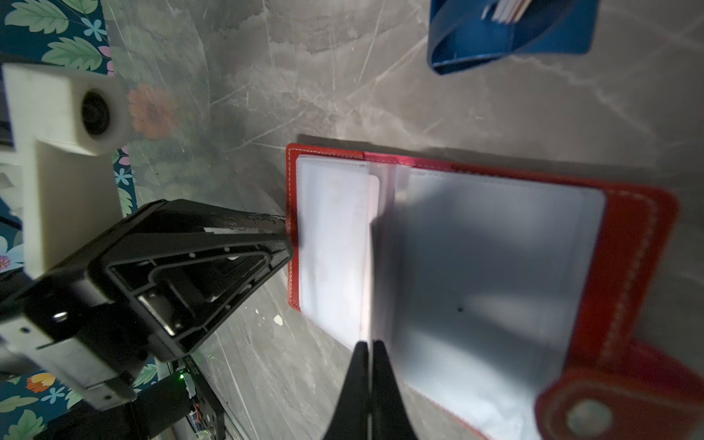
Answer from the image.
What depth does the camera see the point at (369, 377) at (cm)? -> 7.8 cm
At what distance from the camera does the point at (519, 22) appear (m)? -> 0.065 m
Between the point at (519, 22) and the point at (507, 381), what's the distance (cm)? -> 11.2 cm
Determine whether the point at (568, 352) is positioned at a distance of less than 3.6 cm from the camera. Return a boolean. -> false
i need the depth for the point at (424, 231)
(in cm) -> 10.6 cm
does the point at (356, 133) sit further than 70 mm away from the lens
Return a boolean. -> true
